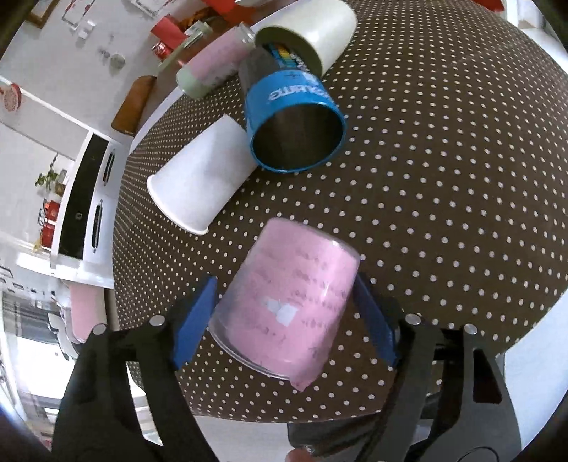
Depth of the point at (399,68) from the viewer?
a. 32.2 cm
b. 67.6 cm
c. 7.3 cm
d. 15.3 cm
d. 15.3 cm

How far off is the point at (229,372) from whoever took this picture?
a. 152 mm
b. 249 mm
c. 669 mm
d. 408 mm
a. 152 mm

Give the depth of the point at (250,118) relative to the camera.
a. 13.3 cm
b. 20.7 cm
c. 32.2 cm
a. 13.3 cm

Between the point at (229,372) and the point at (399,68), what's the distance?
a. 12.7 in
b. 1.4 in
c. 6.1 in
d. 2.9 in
a. 12.7 in

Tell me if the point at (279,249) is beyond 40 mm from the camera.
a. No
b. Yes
b. Yes

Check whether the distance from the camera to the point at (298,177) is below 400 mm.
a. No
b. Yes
b. Yes

